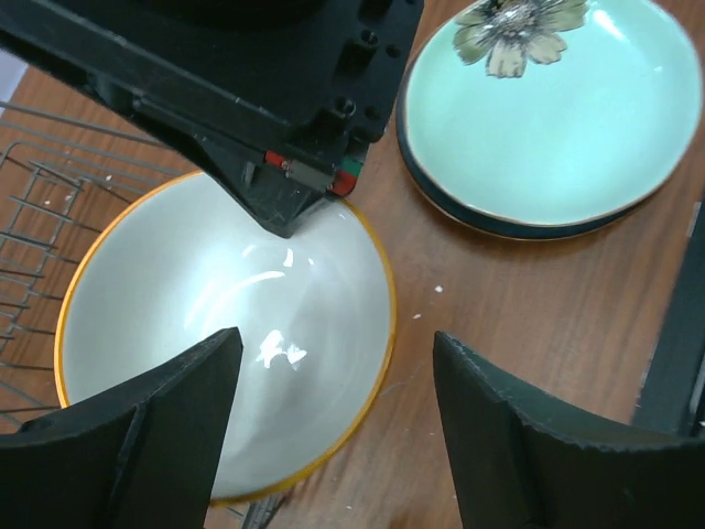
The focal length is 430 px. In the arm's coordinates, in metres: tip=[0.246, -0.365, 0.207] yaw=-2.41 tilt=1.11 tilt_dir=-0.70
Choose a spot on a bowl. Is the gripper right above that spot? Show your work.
Bowl: pixel (182, 269)
Going straight down, the gripper lands at: (346, 342)
Gap right in the image: about -0.065 m
Gap up in the image: about 0.029 m
Image right, in the arm's axes = (cos(yaw), sin(yaw)) = (cos(-2.41), sin(-2.41)) = (-0.744, -0.668)
Image up, in the arm's axes = (-sin(yaw), cos(yaw)) = (0.668, -0.744)
Move = gap right * image right + gap up * image up = -0.065 * (-0.744, -0.668) + 0.029 * (0.668, -0.744) = (0.068, 0.022) m
New position = tip + move = (0.246, -0.365) + (0.068, 0.022) = (0.314, -0.343) m
Length of the move = sqrt(0.068^2 + 0.022^2) = 0.071 m
Lined up (within 0.02 m)? 0.071 >= 0.02, so no
